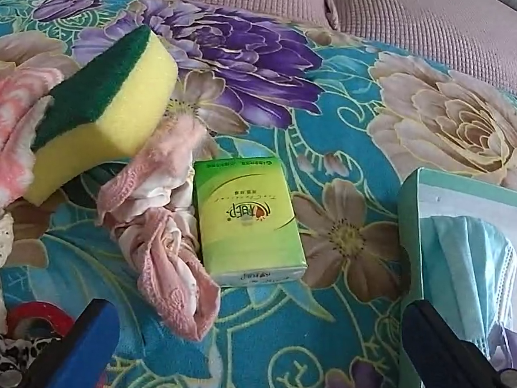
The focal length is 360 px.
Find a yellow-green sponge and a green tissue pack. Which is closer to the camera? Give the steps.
Yellow-green sponge: at (104, 110), depth ~ 12.5 cm
Green tissue pack: at (251, 243), depth ~ 16.1 cm
Compare the depths: 12.5 < 16.1
Closer: yellow-green sponge
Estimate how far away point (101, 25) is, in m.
0.270
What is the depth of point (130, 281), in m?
0.164
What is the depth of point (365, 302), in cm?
17.8
